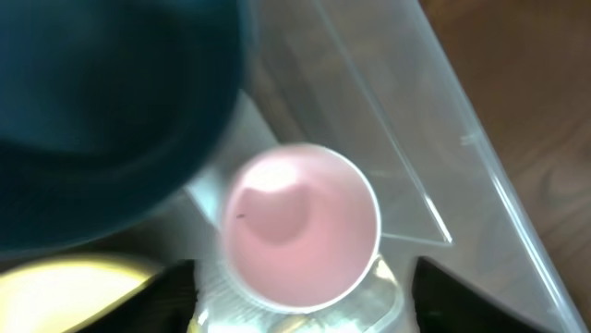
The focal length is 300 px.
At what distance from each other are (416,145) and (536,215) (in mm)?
152

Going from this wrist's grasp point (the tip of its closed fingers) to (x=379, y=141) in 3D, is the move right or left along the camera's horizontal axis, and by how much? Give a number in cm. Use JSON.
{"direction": "right", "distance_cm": 6.9}

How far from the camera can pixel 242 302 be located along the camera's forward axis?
21.6 centimetres

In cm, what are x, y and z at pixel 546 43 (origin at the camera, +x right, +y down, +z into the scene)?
(25.2, -12.5, 30.2)

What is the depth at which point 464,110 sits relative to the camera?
273mm

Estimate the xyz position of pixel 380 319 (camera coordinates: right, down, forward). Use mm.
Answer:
(68, 126, 246)

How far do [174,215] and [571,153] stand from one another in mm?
385

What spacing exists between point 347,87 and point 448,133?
10.4cm

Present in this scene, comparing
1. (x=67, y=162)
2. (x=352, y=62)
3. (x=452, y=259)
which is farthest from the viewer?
(x=452, y=259)

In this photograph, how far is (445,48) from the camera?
0.269 metres

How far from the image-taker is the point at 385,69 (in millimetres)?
252

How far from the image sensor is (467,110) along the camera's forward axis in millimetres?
274

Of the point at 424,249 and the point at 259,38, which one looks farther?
the point at 424,249

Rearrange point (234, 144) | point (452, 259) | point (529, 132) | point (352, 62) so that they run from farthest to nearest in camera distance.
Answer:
point (529, 132) → point (452, 259) → point (352, 62) → point (234, 144)

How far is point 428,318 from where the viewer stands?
0.083 m

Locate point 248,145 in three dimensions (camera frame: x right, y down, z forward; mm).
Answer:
(-36, -16, 221)

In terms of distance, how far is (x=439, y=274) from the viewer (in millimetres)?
81

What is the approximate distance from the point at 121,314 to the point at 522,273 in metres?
0.346

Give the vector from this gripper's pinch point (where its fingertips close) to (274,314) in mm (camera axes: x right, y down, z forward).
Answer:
(-17, 77, 129)

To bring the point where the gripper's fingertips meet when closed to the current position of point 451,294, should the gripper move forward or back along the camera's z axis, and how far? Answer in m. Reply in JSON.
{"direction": "back", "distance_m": 0.024}

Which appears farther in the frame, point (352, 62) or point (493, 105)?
point (493, 105)

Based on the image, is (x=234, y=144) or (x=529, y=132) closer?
(x=234, y=144)

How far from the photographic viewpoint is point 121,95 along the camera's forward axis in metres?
0.178

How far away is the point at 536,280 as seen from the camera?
11.53 inches

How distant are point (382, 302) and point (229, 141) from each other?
0.589ft

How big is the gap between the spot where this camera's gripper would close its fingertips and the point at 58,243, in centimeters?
8.6

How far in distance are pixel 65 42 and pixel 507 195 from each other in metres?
0.366
